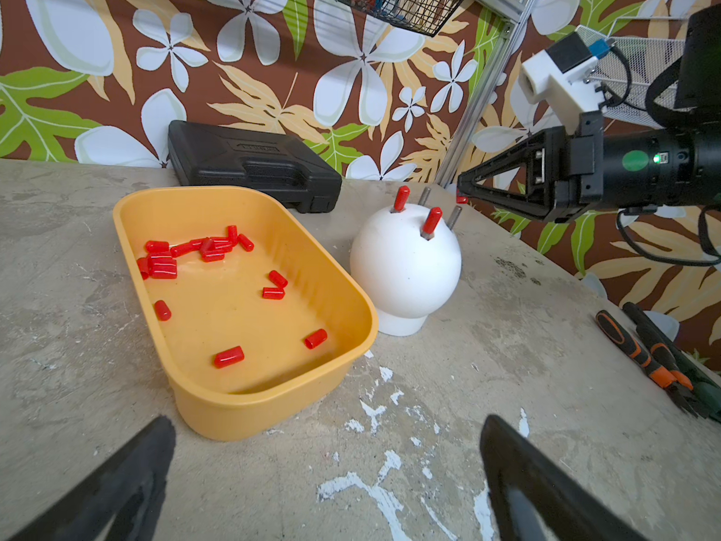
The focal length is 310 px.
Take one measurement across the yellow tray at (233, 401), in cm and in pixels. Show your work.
Actual span ≈ 16.2 cm
Opposite edges: (150, 330), (335, 261)
Apparent span = √((335 − 150)² + (330 − 261)²) = 197 px
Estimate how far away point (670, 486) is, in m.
0.289
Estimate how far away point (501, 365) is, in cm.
35.2
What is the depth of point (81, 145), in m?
0.462
